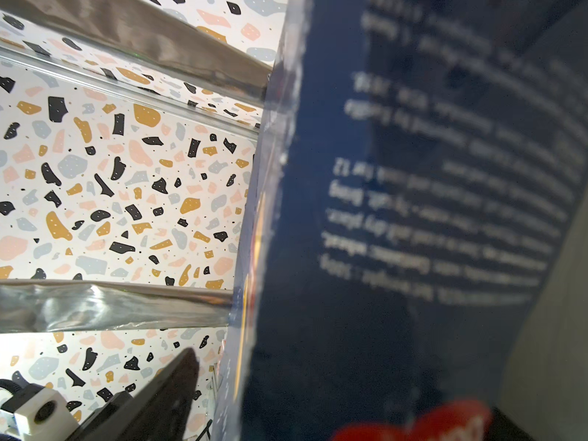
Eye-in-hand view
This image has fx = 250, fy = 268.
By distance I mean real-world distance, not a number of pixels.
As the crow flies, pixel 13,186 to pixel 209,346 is 64.7 centimetres.
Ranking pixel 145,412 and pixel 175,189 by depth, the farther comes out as pixel 175,189.
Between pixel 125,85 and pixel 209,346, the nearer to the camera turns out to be pixel 125,85.
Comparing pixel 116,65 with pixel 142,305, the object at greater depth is pixel 116,65.
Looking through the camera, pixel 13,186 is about 63.3 centimetres away.
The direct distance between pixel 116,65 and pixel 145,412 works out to 71.5 centimetres.
